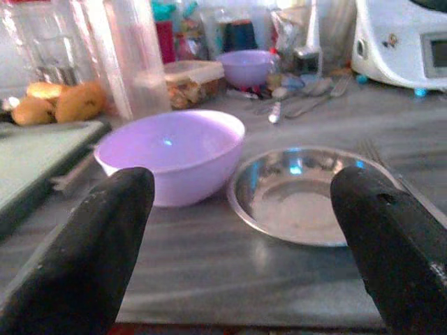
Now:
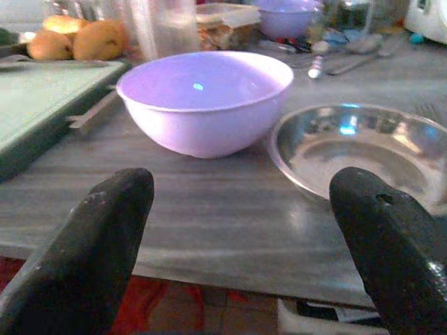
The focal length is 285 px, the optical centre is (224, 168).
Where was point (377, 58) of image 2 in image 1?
[329, 99]
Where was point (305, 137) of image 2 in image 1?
[261, 181]
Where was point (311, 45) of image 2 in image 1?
[271, 91]
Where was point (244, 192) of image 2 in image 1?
[211, 235]
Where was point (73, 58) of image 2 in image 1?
[56, 121]
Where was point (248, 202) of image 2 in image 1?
[214, 243]
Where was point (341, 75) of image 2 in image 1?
[297, 117]
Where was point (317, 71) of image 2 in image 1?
[275, 116]
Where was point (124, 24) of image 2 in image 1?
[101, 86]
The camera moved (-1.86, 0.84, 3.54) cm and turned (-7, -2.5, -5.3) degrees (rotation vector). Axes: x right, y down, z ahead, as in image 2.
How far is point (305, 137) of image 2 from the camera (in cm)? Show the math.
In image 1: (261, 181)
Lens distortion: small
Corrected for the turn = (261, 181) rotated by (7, 2.5, 5.3) degrees = (274, 150)
Shift in x = 274 − 305 = -31 px
Pixels from centre = 274 − 224 = 50 px
Depth = (focal length × move right − pixels from centre × move ahead) / shift = (285 × (-1.86) − 50 × 3.54) / (-31) = (-530.1 − 177) / (-31) = -707.1 / (-31) = 22.8 cm
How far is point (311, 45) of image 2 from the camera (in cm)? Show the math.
In image 1: (271, 91)
Lens distortion: small
Corrected for the turn = (271, 91) rotated by (7, 2.5, 5.3) degrees = (295, 57)
Shift in x = 295 − 311 = -16 px
Pixels from centre = 295 − 224 = 71 px
Depth = (focal length × move right − pixels from centre × move ahead) / shift = (285 × (-1.86) − 71 × 3.54) / (-16) = (-530.1 − 251.34) / (-16) = -781.44 / (-16) = 48.8 cm
